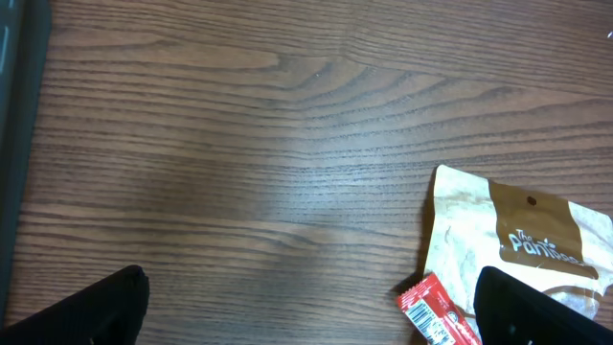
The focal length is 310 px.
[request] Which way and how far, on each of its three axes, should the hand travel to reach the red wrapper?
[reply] 8.2 centimetres to the right, then 10.2 centimetres down, then 8.0 centimetres forward
